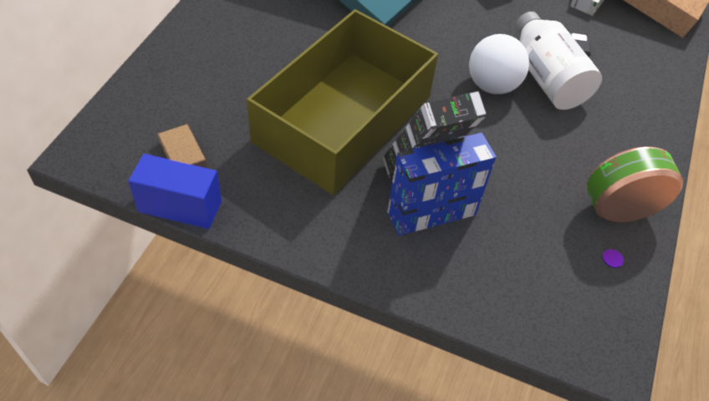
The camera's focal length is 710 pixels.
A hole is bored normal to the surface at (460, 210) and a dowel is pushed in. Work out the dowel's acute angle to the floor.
0°
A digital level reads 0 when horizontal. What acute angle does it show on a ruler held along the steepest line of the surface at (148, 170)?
0°
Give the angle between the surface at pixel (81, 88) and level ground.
90°
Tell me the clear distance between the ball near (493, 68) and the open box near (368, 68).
1.8 in
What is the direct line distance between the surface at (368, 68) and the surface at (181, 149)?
9.6 in
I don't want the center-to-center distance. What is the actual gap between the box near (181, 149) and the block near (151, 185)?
0.6 in
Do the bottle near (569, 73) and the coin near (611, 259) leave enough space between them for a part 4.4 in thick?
yes
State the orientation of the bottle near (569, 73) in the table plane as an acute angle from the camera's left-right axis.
69°
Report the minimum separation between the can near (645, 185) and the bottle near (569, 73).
4.7 in
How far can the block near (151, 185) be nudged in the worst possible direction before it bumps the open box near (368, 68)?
3.0 in
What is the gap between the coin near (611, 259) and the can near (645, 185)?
1.2 in
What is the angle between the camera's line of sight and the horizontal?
54°
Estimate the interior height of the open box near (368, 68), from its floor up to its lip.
2.5 in
